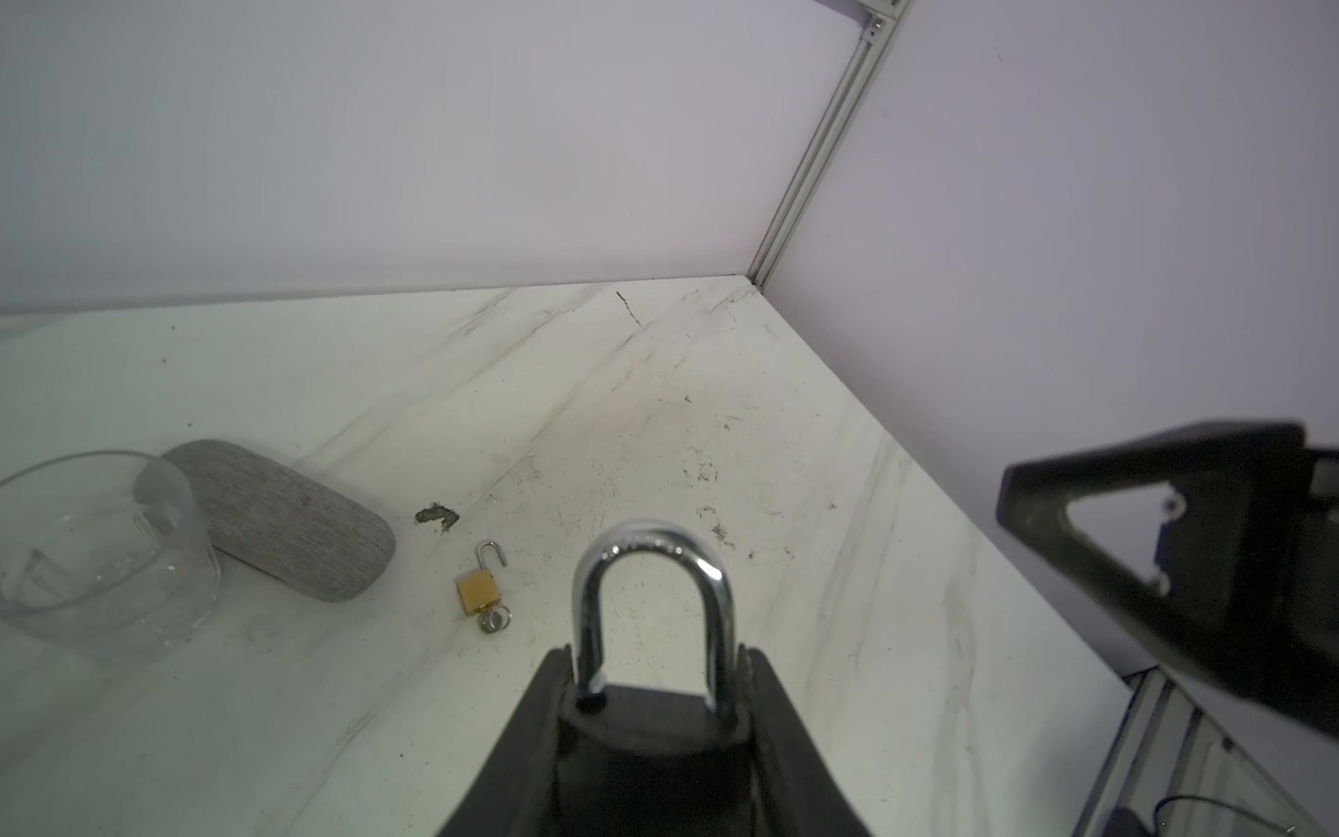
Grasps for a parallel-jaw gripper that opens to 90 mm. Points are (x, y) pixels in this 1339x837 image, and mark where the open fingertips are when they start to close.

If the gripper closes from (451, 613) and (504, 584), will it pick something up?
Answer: Yes

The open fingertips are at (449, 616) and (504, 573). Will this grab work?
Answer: Yes

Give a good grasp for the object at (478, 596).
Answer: [[444, 610], [508, 579]]

